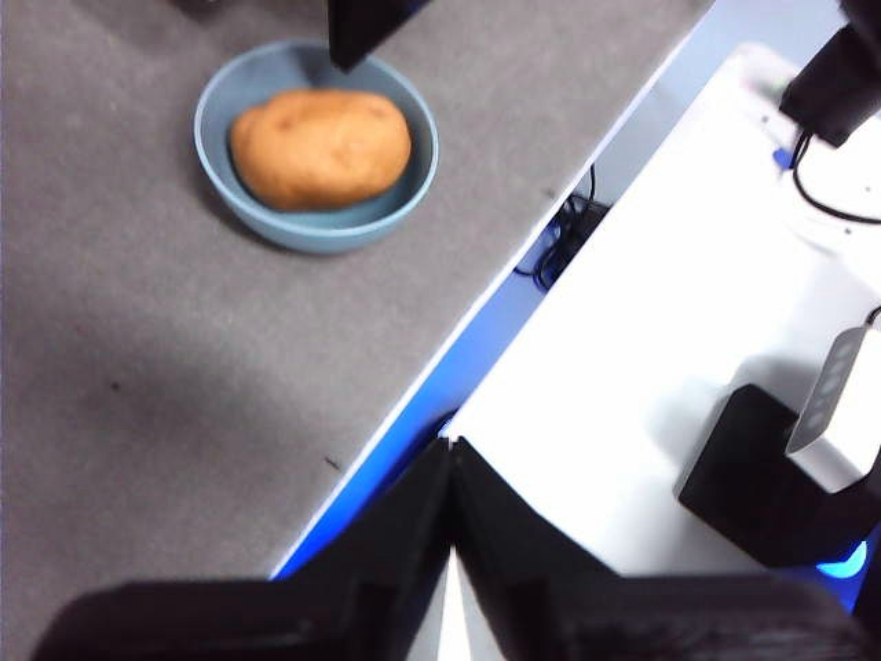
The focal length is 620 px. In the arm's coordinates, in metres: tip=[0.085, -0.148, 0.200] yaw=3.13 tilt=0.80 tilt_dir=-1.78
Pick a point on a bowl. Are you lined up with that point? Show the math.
Bowl: pixel (267, 69)
Going straight down, the gripper lands at: (374, 560)
Error right in the picture: about -0.072 m
Error up in the picture: about 0.243 m
Picture right, in the arm's axes = (cos(yaw), sin(yaw)) = (cos(3.13), sin(3.13)) = (-1.000, 0.012)
Picture up, in the arm's axes = (-sin(yaw), cos(yaw)) = (-0.012, -1.000)
Move = error right * picture right + error up * picture up = -0.072 * (-1.000, 0.012) + 0.243 * (-0.012, -1.000) = (0.069, -0.244) m
New position = tip + move = (0.085, -0.148) + (0.069, -0.244) = (0.154, -0.392) m
Distance to move = sqrt(0.069^2 + (-0.244)^2) = 0.254 m
Lined up (within 0.02 m)? 0.254 >= 0.02, so no
